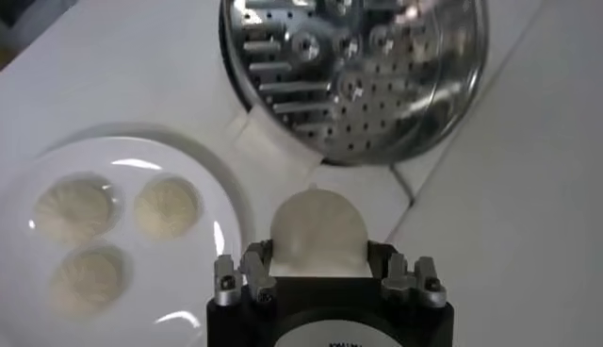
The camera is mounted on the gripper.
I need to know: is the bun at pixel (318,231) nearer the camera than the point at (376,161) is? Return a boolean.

True

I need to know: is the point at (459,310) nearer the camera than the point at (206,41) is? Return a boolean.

False

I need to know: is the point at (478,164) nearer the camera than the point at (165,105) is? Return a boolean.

False

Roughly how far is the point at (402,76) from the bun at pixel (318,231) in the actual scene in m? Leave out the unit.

0.272

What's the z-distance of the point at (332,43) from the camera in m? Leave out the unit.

0.373

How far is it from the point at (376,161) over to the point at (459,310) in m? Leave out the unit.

0.469

